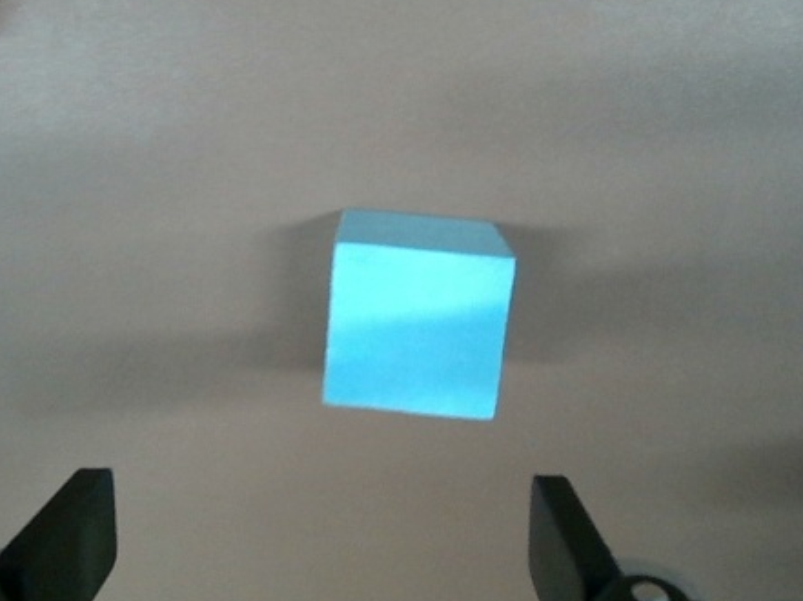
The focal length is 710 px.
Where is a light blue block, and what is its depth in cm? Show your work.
Pixel: (421, 285)
Edges: (330, 305), (506, 323)
Span in pixels = sqrt((506 - 330)^2 + (323 - 305)^2) = 177 px
Real span: about 6.0 cm
Depth = focal length * real span / span in pixels = 710 * 6.0 / 177 = 24.1 cm
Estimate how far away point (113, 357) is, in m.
0.31
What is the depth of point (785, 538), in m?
0.32
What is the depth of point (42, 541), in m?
0.12
